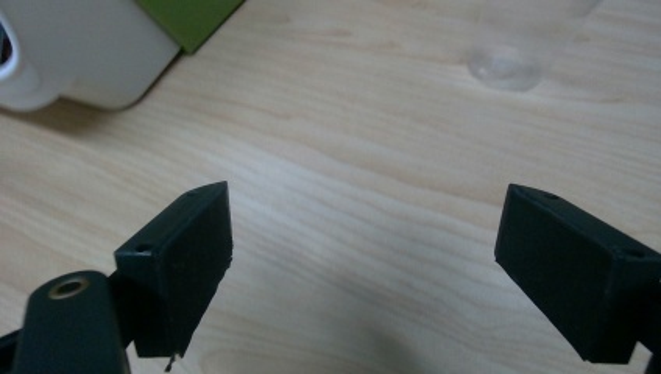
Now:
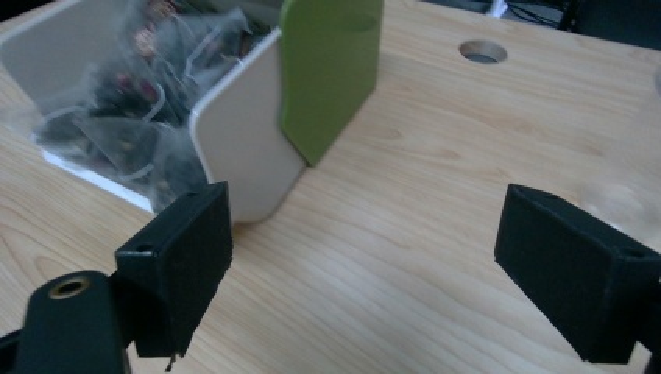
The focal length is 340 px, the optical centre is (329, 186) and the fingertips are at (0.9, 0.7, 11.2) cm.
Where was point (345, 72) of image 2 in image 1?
out of view
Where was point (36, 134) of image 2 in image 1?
out of view
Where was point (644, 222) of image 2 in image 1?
[526, 74]
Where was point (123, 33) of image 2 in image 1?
out of view
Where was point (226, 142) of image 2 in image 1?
out of view
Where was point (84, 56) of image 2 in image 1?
out of view
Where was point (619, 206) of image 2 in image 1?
[505, 64]
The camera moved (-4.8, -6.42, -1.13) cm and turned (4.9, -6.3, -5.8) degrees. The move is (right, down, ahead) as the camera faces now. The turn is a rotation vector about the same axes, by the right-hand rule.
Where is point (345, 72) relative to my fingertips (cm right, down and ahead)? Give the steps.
Same point in image 1: out of view, so can't triangulate
Depth by eye ≈ 24.8 cm
Right of the camera = (x - centre x) × depth / focal length = (345 - 329) × 24.8 / 340 = 1.2 cm
Down from the camera = (y - centre y) × depth / focal length = (72 - 186) × 24.8 / 340 = -8.3 cm
From the fingertips = (right, down, depth) - fingertips = (1.2, -8.3, 24.8) - (0.9, 0.7, 11.2) = (0.3, -9.0, 13.6) cm
Would the fingertips close on that exact spot? no
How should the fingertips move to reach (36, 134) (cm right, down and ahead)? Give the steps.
Same point in image 1: out of view, so can't triangulate
Depth by eye ≈ 18.4 cm
Right of the camera ≈ -16.1 cm
Down from the camera ≈ -2.8 cm
From the fingertips = (right, down, depth) - fingertips = (-16.1, -2.8, 18.4) - (0.9, 0.7, 11.2) = (-17.0, -3.5, 7.2) cm
Would the fingertips close on that exact spot? no
